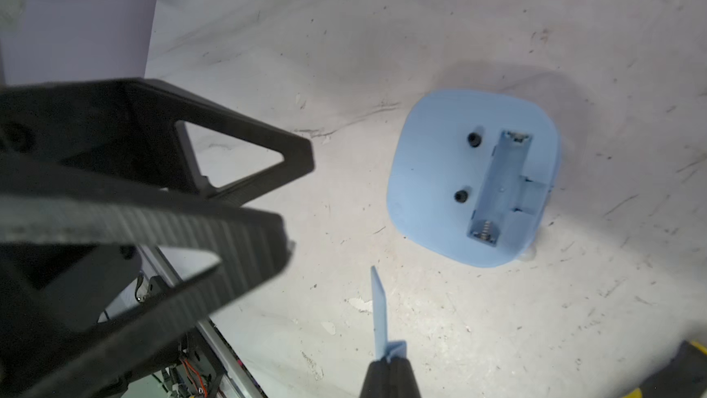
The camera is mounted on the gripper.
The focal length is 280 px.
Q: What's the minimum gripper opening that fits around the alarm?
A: roughly 90 millimeters
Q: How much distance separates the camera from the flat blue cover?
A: roughly 100 millimeters
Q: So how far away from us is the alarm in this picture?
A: roughly 162 millimeters
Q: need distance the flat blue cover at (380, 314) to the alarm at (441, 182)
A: roughly 88 millimeters
